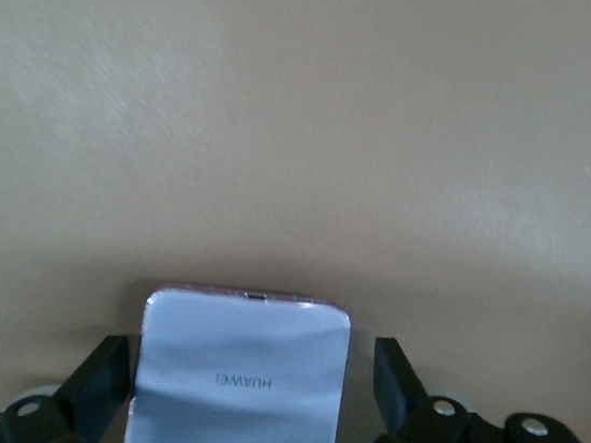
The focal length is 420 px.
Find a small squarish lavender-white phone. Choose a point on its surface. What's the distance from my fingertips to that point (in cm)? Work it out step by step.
Where the fingertips would meet: pixel (252, 347), depth ≈ 16.4 cm
Small squarish lavender-white phone: pixel (240, 367), depth ≈ 13.7 cm
Ahead = object depth − fingertip depth = 13.7 − 16.4 = -2.7 cm
Right of the fingertips ≈ -0.2 cm
Down from the fingertips ≈ -0.4 cm
Distance = √(ahead² + right² + down²) = √((-2.7)² + (-0.2)² + (-0.4)²) = 2.7 cm
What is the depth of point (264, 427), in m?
0.138
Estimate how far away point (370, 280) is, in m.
0.171
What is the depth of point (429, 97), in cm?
17.6
